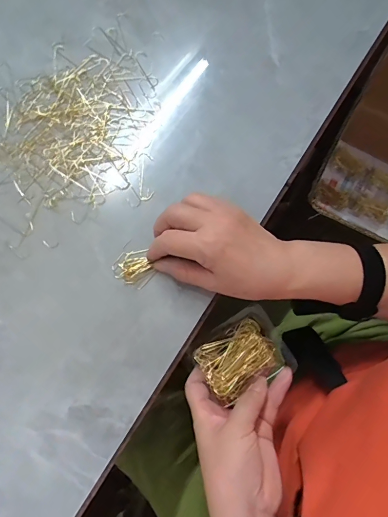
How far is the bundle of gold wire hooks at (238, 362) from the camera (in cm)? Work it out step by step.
Edges: (207, 385), (281, 338)
Real size: about 8.4 cm
Size in the image = sqrt((281 - 207)^2 + (385 - 338)^2) = 88 px
Focal length: about 380 px
Depth = focal length * real size / size in the image = 380 * 8.4 / 88 = 36.3 cm
